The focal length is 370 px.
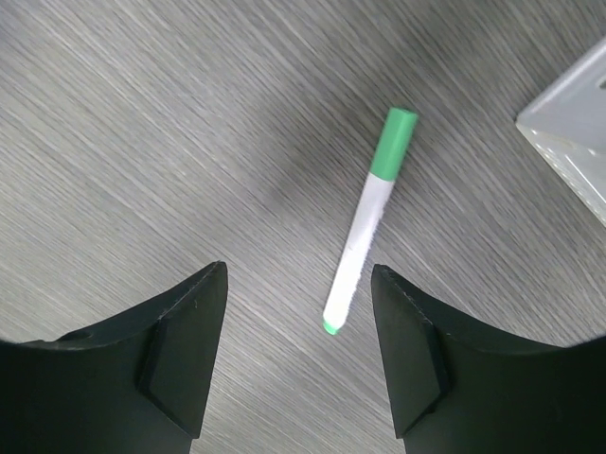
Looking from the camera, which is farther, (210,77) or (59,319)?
(59,319)

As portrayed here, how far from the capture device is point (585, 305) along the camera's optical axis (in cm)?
20.2

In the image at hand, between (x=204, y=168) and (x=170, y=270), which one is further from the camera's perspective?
(x=170, y=270)

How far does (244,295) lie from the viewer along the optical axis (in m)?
0.21

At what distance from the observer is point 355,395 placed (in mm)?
240

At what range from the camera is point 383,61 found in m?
0.16

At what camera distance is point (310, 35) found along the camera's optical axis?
153mm

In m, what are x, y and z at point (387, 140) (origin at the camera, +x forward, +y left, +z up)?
(0.161, -0.036, 0.038)

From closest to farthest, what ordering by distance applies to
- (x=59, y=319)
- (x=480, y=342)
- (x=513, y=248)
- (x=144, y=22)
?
(x=480, y=342), (x=144, y=22), (x=513, y=248), (x=59, y=319)

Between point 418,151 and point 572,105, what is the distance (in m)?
0.06

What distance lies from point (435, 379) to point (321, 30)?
137 millimetres

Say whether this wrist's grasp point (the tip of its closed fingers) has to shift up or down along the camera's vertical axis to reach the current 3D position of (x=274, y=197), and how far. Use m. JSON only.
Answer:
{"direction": "up", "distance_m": 0.033}

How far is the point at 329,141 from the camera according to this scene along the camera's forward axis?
0.17 m

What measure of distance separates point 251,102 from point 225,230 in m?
0.07

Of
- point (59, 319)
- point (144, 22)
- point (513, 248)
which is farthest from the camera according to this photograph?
point (59, 319)

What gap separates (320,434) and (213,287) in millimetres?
185

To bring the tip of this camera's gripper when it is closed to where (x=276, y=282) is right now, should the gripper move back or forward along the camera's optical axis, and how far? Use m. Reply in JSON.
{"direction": "forward", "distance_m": 0.056}

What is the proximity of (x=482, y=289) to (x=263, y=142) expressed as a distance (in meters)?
0.14

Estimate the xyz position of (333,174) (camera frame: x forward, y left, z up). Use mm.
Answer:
(178, -14, 25)

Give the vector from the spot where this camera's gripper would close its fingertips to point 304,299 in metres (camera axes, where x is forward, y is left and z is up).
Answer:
(0.060, -0.003, -0.023)

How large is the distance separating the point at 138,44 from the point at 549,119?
0.17 m

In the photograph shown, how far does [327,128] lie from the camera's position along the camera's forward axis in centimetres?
16.9

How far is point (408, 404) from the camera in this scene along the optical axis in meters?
0.10

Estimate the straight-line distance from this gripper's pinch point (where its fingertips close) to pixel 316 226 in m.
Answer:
0.04

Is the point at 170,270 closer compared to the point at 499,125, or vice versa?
the point at 499,125

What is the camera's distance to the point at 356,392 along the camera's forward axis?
0.782 ft

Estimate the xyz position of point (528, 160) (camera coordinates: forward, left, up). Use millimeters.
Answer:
(170, -104, 31)
